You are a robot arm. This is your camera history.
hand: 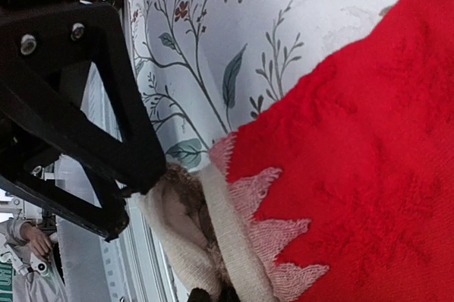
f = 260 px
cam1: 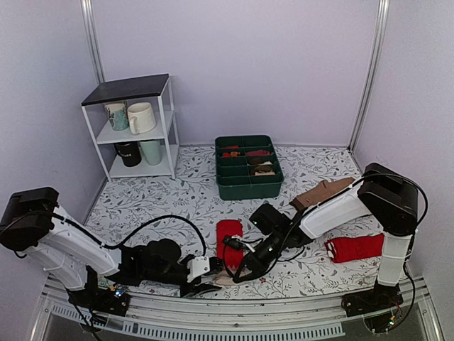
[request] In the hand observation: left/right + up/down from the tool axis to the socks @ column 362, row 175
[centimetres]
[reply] 3.8 cm to the right and 5.9 cm up to line up with the socks @ column 362, row 175.
